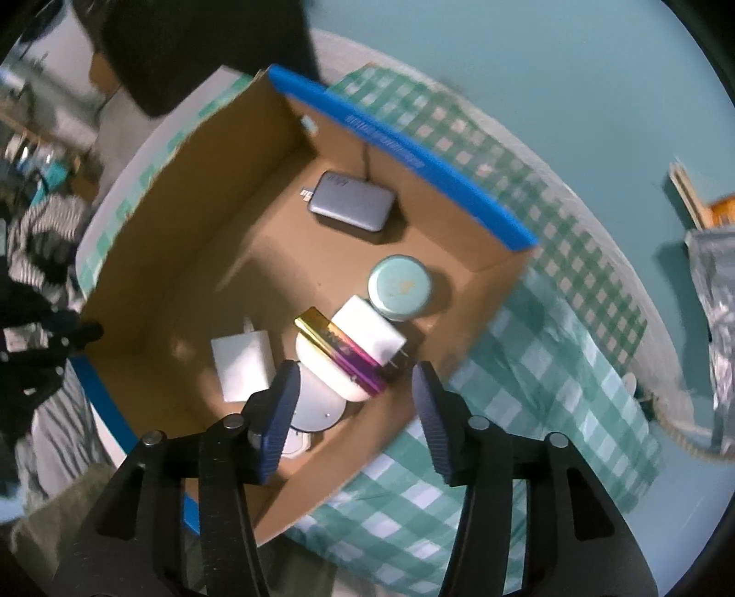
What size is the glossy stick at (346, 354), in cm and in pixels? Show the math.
True size ~ 7.9 cm
Opposite edges: (301, 313), (384, 389)
Size in pixels = sqrt((384 - 301)**2 + (389 - 313)**2) = 113 px
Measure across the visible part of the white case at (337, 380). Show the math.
True size ~ 6.5 cm
Opposite edges: (295, 342), (361, 401)
Size in pixels = sqrt((361 - 295)**2 + (401 - 342)**2) = 89 px
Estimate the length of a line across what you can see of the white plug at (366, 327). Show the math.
True size ~ 5.0 cm
Opposite edges: (343, 306), (395, 354)
Size in pixels = sqrt((395 - 343)**2 + (354 - 306)**2) = 71 px
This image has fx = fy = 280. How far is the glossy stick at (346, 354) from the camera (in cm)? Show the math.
Depth = focal length * true size / size in pixels = 280 * 7.9 / 113 = 19.6 cm
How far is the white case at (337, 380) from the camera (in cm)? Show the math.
Depth = focal length * true size / size in pixels = 280 * 6.5 / 89 = 20.4 cm
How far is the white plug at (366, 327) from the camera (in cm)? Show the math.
Depth = focal length * true size / size in pixels = 280 * 5.0 / 71 = 19.7 cm
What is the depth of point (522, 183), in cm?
55.6
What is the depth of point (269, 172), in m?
0.26
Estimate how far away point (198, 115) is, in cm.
27.9
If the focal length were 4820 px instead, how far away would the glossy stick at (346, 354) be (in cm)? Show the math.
Depth = focal length * true size / size in pixels = 4820 * 7.9 / 113 = 337.0 cm
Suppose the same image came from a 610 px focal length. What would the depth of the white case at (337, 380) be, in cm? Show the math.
Depth = focal length * true size / size in pixels = 610 * 6.5 / 89 = 44.6 cm
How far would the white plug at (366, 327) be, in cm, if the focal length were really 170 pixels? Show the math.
Depth = focal length * true size / size in pixels = 170 * 5.0 / 71 = 12.0 cm
